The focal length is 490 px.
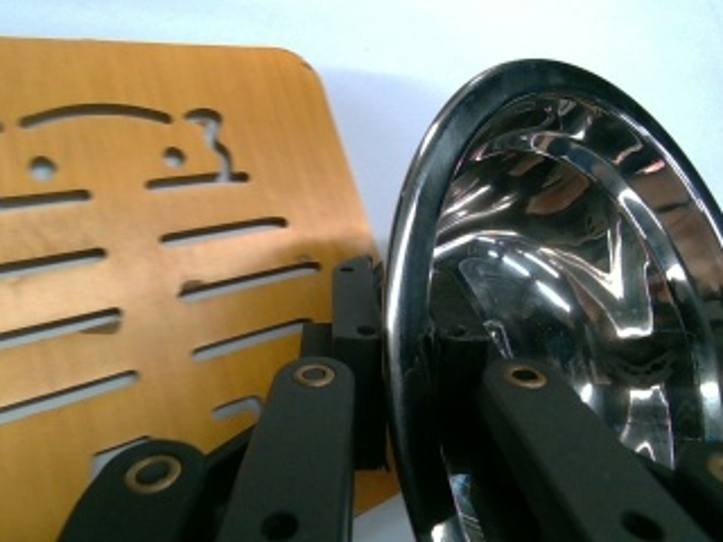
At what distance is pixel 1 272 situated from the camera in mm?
103

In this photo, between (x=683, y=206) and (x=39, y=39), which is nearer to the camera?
(x=39, y=39)

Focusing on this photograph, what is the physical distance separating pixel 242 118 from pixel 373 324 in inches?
3.48

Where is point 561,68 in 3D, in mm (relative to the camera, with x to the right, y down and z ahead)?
(52, -53, 128)

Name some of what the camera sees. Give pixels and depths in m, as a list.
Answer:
- steel bowl (593, 281): 0.175 m

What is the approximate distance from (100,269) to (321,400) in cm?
7.5

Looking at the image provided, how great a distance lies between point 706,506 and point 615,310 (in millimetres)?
131

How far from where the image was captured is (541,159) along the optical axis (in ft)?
0.53

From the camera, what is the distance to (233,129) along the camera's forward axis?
141 mm

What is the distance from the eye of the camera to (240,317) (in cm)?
12.7

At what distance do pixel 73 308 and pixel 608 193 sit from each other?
0.17 m

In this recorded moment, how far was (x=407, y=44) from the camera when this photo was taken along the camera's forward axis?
19.4 cm

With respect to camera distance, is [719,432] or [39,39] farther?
[719,432]

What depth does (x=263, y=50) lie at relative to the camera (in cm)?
15.4

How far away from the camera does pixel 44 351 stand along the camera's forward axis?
103 mm

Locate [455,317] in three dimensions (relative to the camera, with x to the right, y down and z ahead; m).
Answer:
(0.016, 0.008, 0.084)

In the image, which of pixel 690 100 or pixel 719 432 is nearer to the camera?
pixel 719 432

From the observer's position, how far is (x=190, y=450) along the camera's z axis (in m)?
0.06
